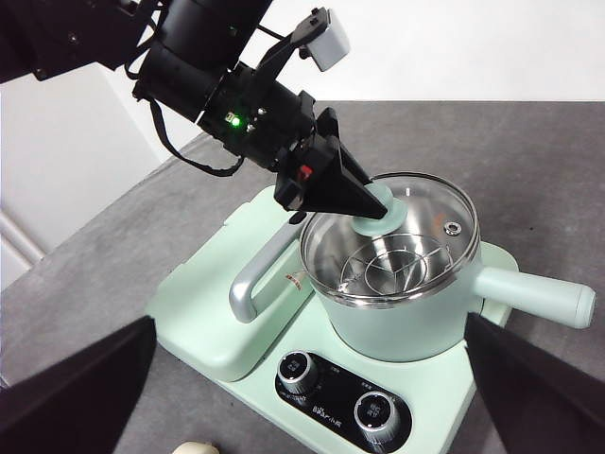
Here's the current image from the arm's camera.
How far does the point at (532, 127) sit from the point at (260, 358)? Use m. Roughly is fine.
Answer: 0.52 meters
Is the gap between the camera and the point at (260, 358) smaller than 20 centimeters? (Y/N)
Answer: N
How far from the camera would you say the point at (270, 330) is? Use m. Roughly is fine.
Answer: 0.42 meters
